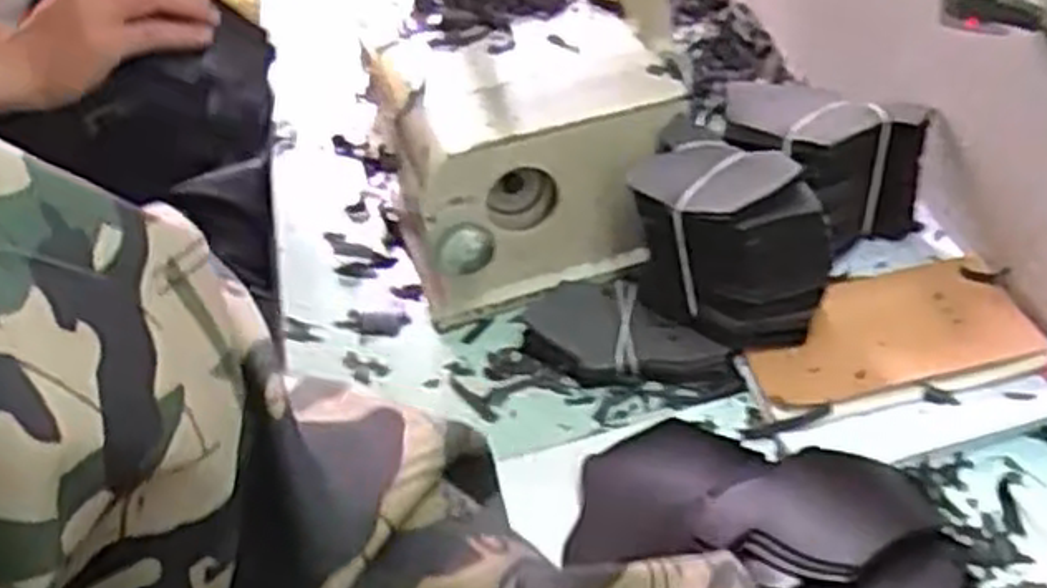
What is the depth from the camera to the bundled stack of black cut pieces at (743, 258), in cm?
79.3
